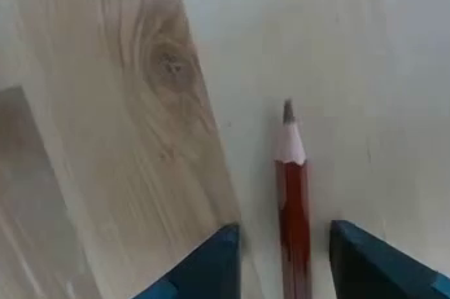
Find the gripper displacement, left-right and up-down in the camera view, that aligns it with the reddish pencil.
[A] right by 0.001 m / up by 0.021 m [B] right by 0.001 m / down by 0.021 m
[A] right by 0.001 m / up by 0.021 m
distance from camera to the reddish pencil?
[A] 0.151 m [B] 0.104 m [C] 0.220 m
[B] 0.104 m
